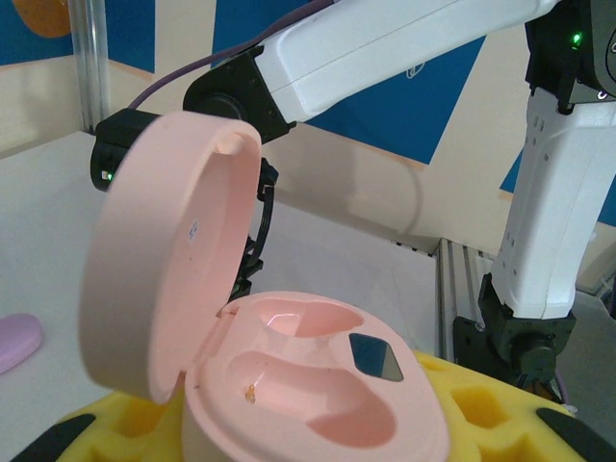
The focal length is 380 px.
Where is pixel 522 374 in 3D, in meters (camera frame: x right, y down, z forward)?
(0.214, 0.146, 0.376)

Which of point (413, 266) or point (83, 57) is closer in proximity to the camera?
point (413, 266)

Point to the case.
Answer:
[318,384]

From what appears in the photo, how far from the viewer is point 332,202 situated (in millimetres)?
738

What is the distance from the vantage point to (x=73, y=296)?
0.415m

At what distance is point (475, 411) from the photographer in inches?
2.71

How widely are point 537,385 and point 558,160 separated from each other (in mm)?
306

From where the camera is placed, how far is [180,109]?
0.724 m

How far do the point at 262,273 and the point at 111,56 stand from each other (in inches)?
21.04

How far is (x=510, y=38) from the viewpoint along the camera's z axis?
530 mm

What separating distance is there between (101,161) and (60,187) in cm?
35.6

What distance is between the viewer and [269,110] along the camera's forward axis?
24.9 cm

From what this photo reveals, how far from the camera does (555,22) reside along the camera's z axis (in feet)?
0.805

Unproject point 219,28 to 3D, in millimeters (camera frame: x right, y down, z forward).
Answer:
(-150, -338, 634)

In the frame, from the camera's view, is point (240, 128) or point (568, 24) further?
point (568, 24)

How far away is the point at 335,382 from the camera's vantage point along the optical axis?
2.63 inches

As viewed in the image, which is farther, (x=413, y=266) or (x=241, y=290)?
(x=413, y=266)

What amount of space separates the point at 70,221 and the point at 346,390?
1.826ft
